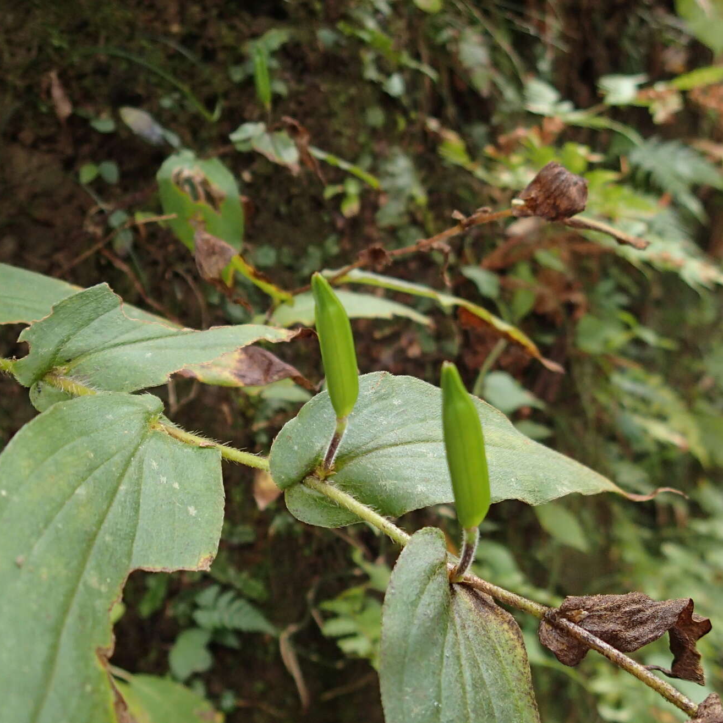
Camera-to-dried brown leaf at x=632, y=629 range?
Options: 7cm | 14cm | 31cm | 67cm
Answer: 14cm
